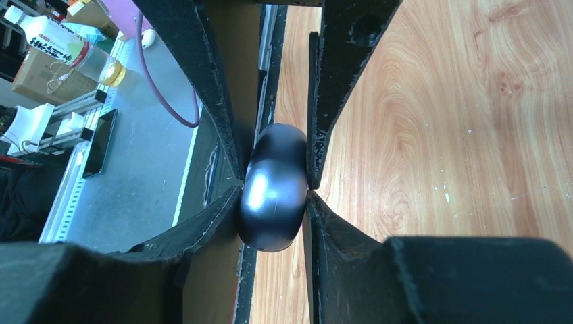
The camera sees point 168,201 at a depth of 18.7in.
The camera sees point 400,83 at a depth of 13.3in.
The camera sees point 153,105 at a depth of 24.1in.
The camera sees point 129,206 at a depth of 20.8in.
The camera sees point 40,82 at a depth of 123.8in.
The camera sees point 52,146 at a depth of 30.9in.
